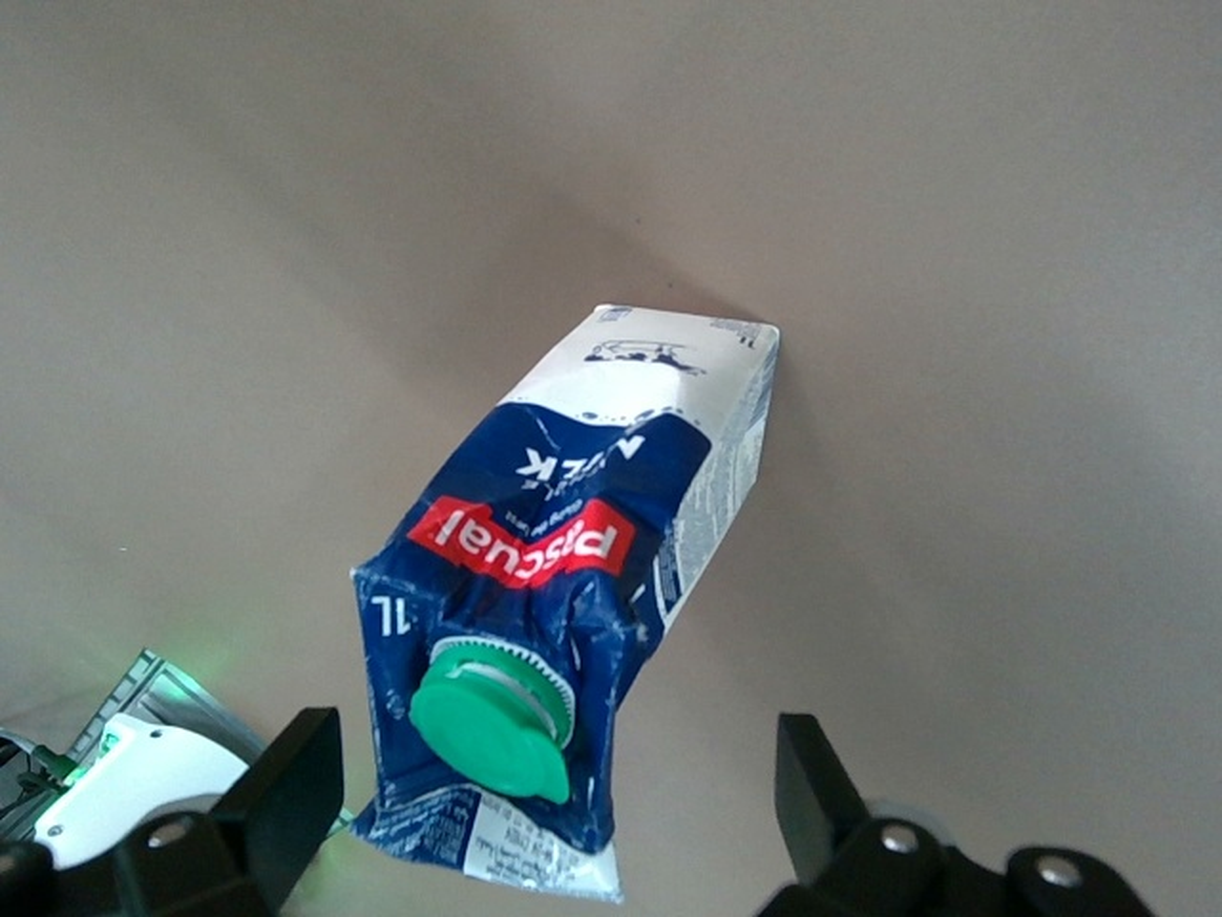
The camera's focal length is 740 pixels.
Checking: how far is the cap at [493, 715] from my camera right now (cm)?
13.0 centimeters or so.

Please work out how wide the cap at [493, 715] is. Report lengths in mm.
My estimate is 31 millimeters.

